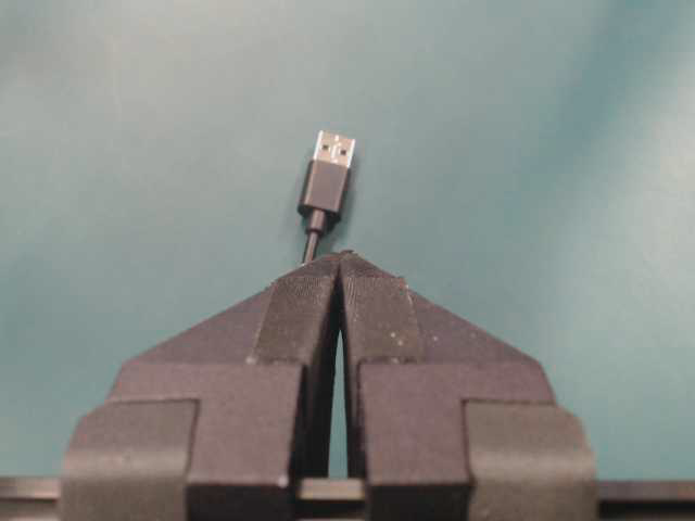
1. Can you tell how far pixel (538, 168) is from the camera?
0.240 m.
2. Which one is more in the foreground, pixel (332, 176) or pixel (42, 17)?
Pixel (332, 176).
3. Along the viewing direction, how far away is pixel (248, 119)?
0.240 m.
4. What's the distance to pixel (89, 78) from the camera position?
0.246 m.
